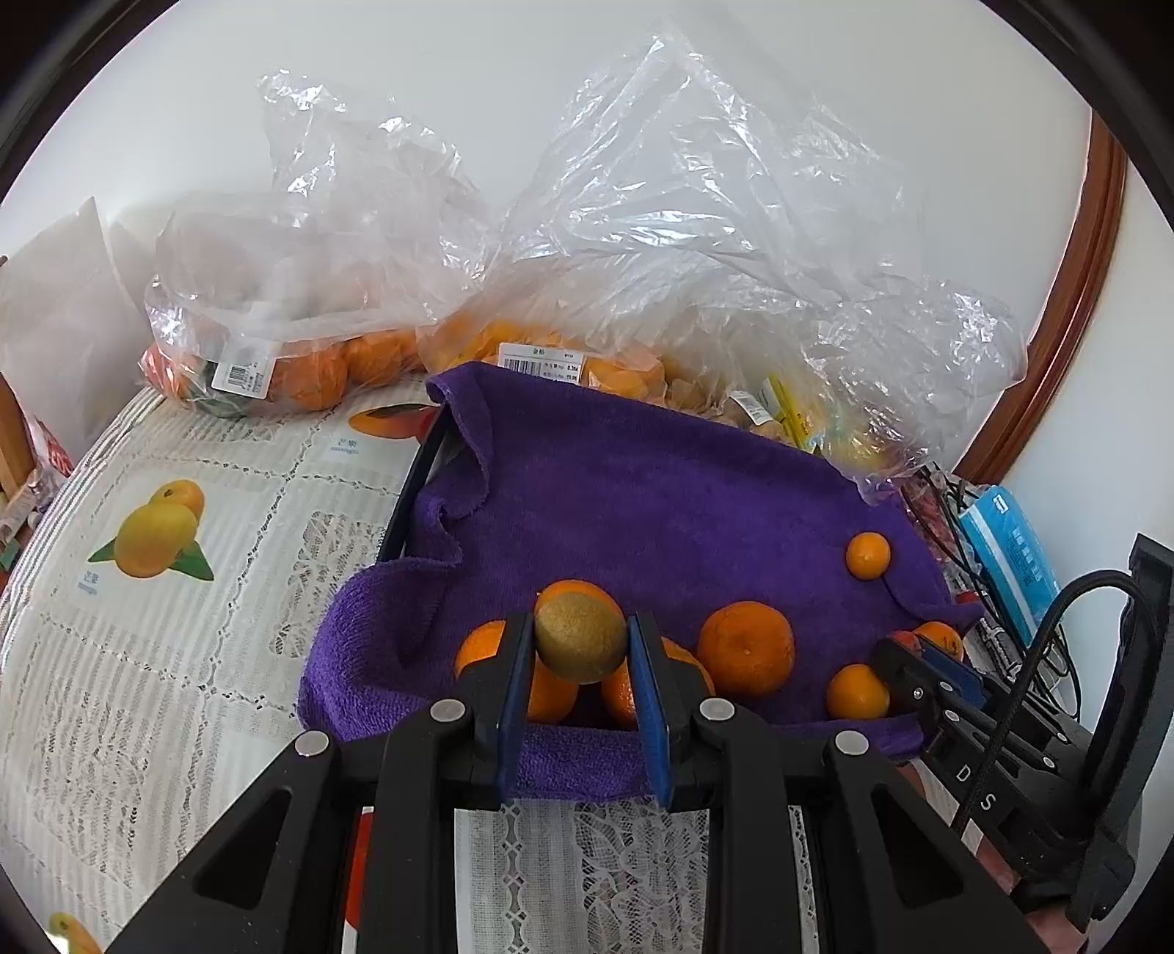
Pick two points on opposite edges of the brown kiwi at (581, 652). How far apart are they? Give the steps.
Actual size ≈ 2.4 cm
Edges: (581, 594), (581, 684)
Size in pixels = 684 - 594 = 90 px
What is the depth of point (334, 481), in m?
0.210
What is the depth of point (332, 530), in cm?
18.9
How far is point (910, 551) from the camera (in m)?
0.259
